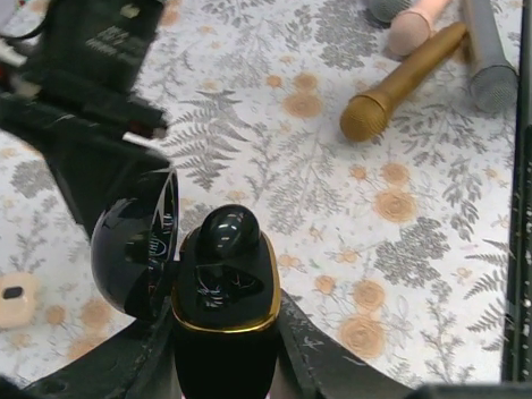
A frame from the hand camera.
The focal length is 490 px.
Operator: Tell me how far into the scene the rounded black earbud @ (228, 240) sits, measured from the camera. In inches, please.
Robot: 4.5in
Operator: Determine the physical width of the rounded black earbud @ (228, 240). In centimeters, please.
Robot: 1.5cm
